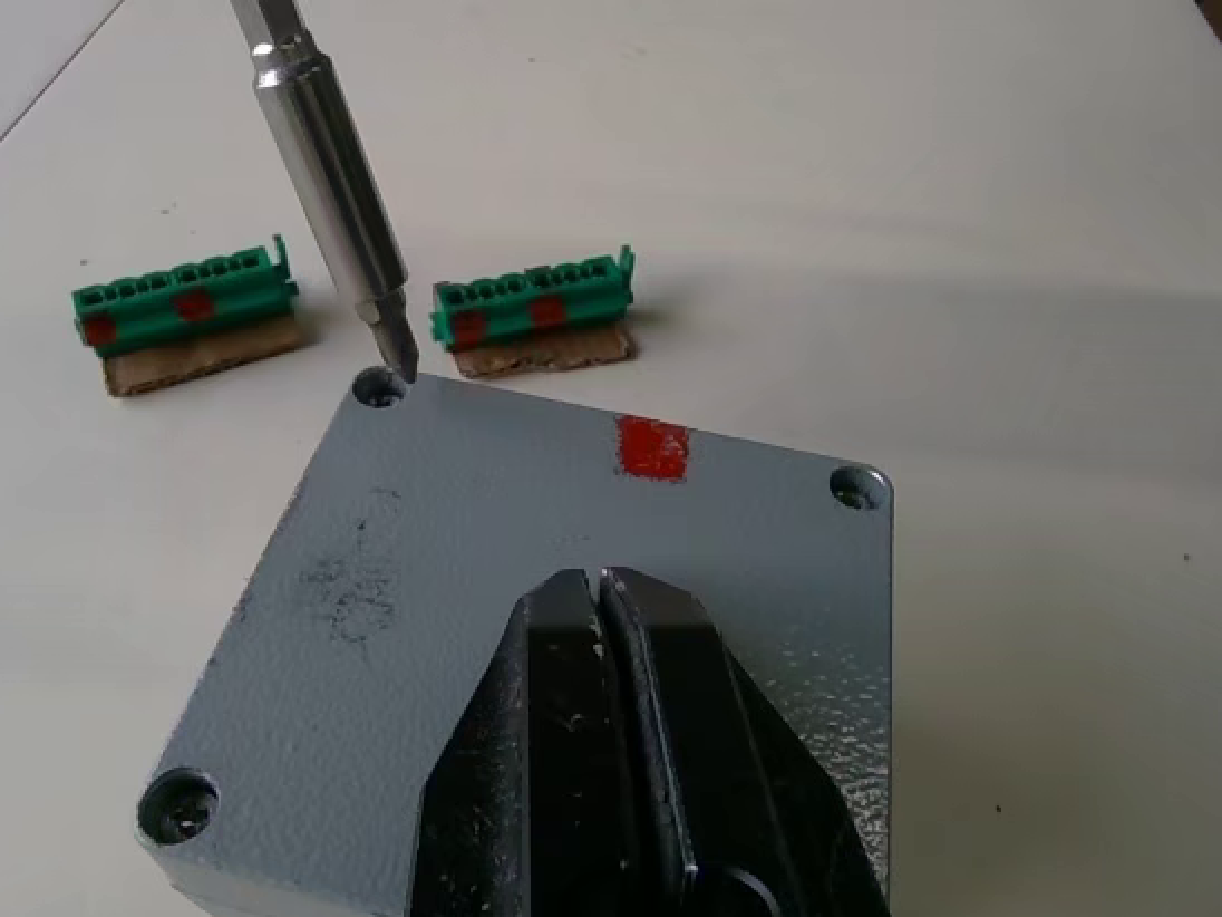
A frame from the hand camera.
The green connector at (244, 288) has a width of 0.6 inches.
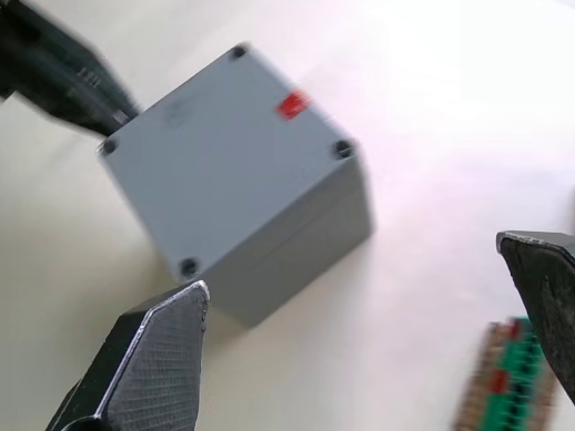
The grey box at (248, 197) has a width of 2.7 inches.
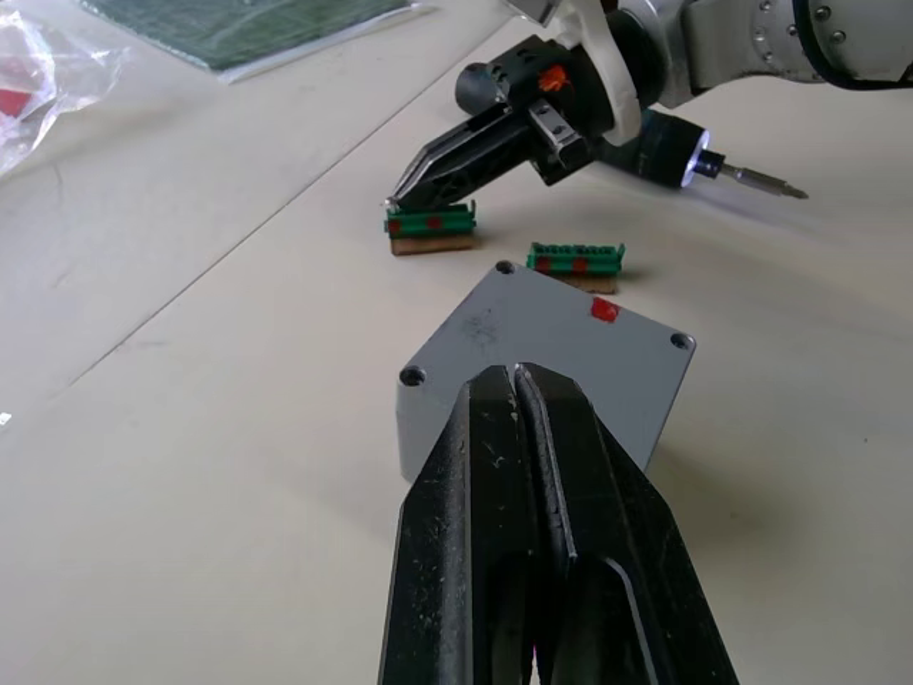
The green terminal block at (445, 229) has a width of 0.8 inches.
